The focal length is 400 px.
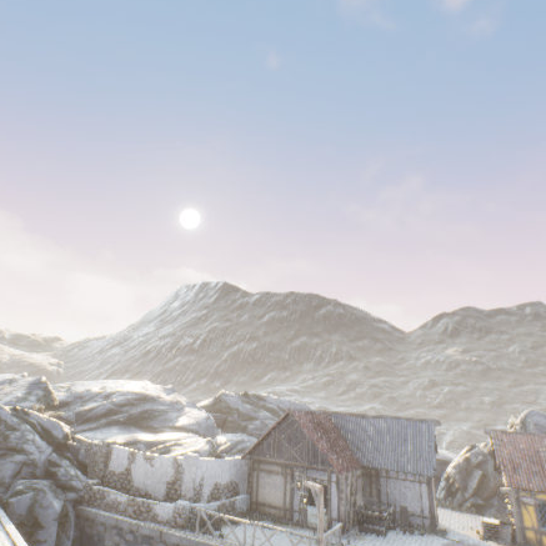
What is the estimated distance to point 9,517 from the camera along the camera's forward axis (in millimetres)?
20291

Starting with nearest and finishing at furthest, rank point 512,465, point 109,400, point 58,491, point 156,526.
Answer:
point 156,526, point 58,491, point 512,465, point 109,400

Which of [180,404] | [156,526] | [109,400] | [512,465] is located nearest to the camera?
[156,526]

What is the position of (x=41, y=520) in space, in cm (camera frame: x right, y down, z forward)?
(-1211, 1277, 2097)

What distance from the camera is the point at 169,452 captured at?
94.0ft

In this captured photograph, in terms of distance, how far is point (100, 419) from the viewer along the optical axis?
33.1m

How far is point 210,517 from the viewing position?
2254 cm

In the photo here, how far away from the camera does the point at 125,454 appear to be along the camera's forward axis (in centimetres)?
2417

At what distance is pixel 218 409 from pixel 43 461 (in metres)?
24.3

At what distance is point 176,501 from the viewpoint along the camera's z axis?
69.5 feet

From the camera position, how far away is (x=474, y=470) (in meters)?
35.1

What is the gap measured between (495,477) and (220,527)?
22.7 m

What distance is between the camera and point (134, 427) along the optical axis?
33.8 meters

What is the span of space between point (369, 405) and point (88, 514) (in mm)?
68863

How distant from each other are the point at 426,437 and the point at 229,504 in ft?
44.5

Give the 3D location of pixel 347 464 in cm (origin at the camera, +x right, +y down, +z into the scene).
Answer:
(419, 1132, 2570)

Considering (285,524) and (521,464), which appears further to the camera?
(521,464)

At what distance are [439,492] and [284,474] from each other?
1835cm

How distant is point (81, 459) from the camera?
25.8 metres

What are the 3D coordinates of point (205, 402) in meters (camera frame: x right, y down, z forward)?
(-8.22, 15.00, 47.48)

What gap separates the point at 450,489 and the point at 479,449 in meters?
4.00

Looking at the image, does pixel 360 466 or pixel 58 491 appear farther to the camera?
pixel 360 466

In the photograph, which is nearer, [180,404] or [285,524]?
[285,524]
